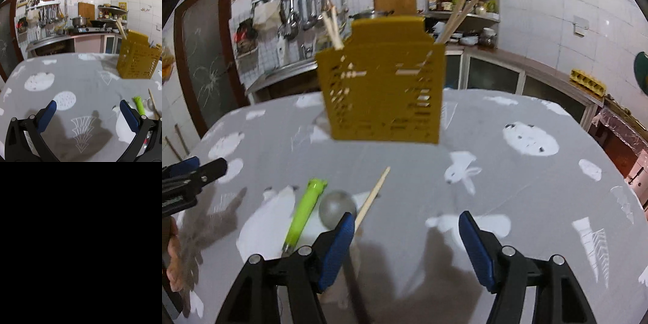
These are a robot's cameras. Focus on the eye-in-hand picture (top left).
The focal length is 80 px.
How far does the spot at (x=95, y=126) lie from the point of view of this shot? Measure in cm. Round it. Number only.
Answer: 13
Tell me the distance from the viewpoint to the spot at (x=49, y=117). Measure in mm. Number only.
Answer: 86
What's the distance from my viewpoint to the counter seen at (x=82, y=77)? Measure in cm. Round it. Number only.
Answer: 24
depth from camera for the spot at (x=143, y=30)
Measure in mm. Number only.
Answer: 982
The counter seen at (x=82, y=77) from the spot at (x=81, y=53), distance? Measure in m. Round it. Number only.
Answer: 0.17
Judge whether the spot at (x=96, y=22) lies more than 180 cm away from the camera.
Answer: no
